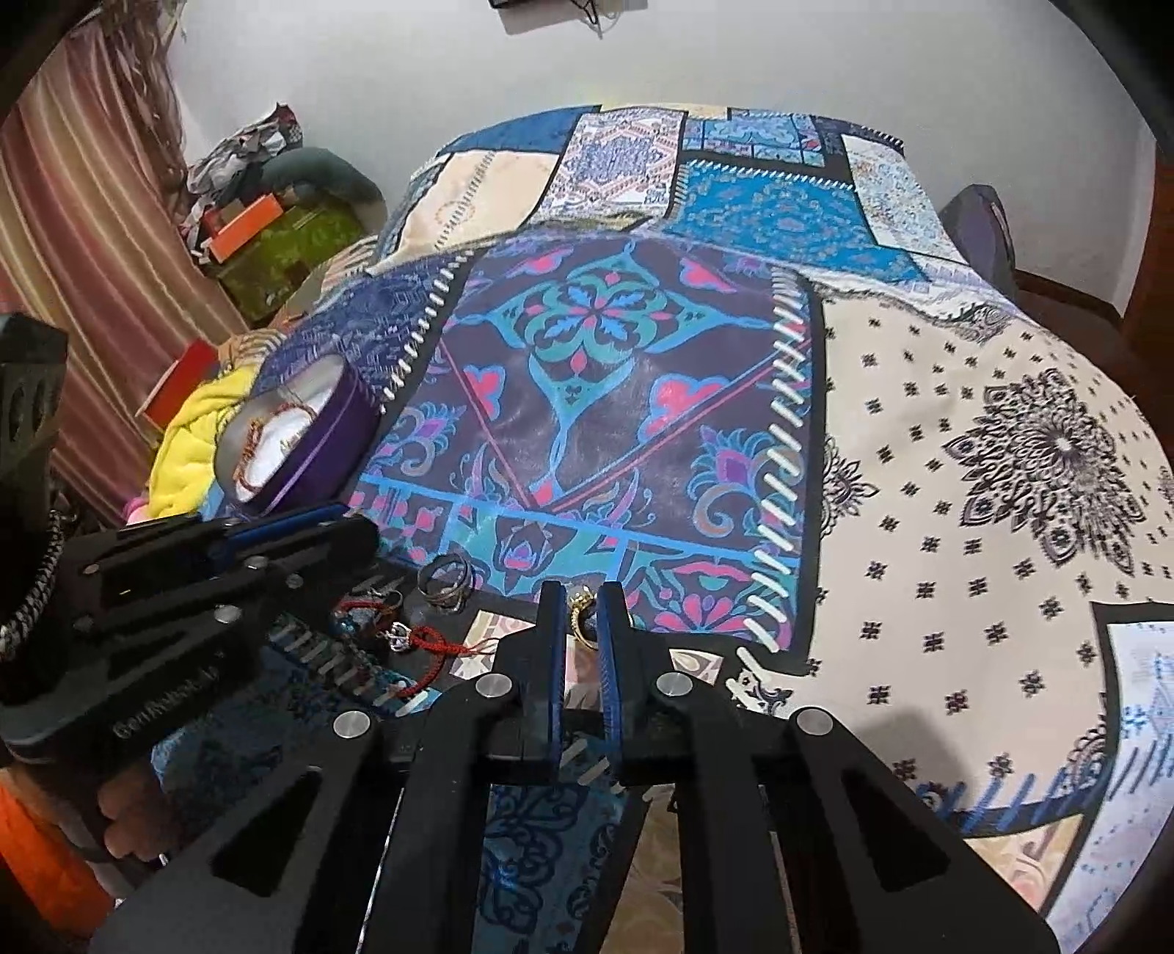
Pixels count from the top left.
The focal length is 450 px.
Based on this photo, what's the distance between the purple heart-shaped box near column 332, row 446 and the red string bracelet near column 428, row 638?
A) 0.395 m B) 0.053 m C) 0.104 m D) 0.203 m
C
